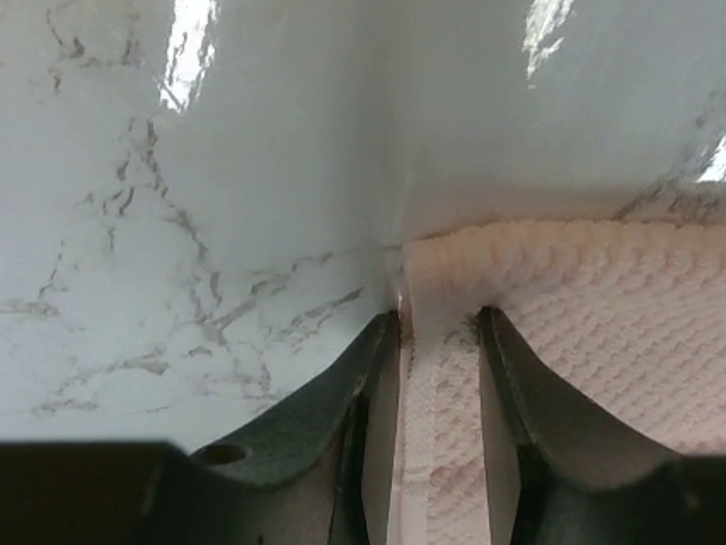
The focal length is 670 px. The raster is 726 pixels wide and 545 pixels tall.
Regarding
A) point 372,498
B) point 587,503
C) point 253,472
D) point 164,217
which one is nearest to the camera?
point 587,503

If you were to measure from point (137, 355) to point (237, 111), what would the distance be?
7.0cm

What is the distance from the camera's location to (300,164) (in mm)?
125

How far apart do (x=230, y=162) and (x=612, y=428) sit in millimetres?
81

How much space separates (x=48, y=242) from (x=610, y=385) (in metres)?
0.13

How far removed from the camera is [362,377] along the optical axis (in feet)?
0.34

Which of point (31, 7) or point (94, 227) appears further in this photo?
point (94, 227)

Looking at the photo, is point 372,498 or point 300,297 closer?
point 372,498

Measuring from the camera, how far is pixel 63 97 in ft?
0.39

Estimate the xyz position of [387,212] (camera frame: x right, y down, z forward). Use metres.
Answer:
(0.005, -0.012, 0.131)

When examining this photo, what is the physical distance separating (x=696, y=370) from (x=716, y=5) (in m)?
0.09

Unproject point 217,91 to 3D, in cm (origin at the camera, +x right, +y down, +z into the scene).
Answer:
(-2.5, -3.1, 11.6)

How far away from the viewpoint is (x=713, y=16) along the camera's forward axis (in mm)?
101

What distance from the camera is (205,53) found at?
4.40 inches

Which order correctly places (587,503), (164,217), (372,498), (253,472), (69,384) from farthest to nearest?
1. (69,384)
2. (164,217)
3. (372,498)
4. (253,472)
5. (587,503)

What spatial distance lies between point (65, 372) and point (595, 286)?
0.12 m

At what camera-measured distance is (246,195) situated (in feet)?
0.43

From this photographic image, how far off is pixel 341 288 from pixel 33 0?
75 millimetres

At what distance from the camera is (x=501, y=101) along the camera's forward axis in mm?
114

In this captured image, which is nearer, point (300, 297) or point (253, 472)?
point (253, 472)

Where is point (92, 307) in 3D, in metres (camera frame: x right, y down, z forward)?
(-0.058, 0.007, 0.152)

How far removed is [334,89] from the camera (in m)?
0.11

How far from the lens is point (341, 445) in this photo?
3.28 inches
